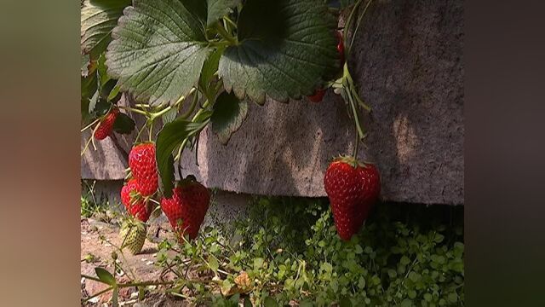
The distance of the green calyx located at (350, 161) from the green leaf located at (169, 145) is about 0.139 m.
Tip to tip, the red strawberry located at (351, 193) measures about 0.047 m.
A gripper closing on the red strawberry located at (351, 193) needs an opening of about 0.030 m.
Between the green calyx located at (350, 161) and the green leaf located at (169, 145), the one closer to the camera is the green calyx.
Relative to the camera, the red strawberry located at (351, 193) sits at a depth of 0.501 m.
